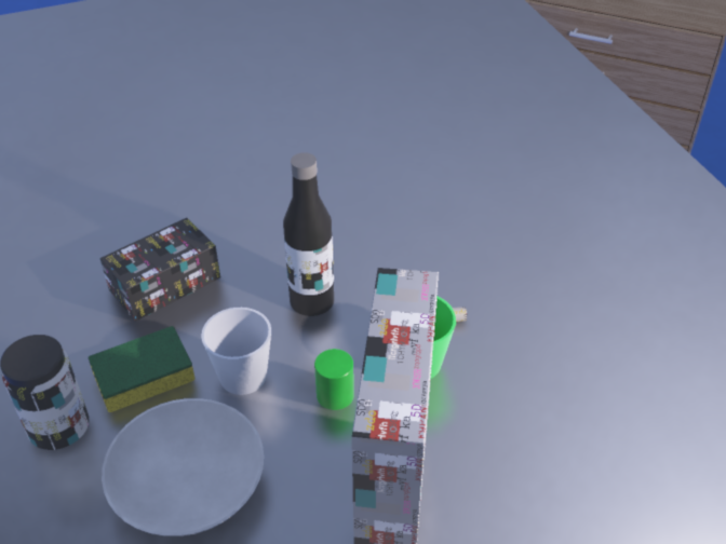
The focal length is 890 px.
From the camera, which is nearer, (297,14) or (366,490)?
(366,490)

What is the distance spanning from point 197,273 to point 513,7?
0.95m

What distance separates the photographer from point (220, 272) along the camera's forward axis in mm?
1225

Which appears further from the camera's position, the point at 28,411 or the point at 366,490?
the point at 28,411

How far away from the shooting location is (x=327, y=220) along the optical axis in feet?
3.54

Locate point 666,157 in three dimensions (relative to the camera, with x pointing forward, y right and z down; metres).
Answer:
(1.412, 0.475, -0.180)

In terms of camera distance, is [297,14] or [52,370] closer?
[52,370]

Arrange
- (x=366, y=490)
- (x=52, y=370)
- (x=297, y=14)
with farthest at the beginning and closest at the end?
(x=297, y=14) > (x=52, y=370) > (x=366, y=490)

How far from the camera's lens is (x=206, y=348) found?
101.8 cm

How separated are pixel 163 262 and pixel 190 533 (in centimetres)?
38.7

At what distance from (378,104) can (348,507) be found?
2.579 feet

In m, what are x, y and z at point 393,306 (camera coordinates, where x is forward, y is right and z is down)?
(0.807, 0.028, 0.031)

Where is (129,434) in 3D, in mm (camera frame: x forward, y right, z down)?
(991, -263, 183)

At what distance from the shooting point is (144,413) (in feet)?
3.29

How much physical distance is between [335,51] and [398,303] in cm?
95.8

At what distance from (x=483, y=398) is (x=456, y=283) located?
0.648 feet

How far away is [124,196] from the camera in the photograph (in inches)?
53.02

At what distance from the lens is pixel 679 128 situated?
8.445 ft

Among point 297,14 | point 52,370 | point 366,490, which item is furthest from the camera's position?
point 297,14

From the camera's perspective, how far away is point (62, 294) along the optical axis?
119.6cm

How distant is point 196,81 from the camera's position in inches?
62.35

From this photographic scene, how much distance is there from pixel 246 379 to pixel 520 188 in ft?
1.80

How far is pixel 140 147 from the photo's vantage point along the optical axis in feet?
4.72
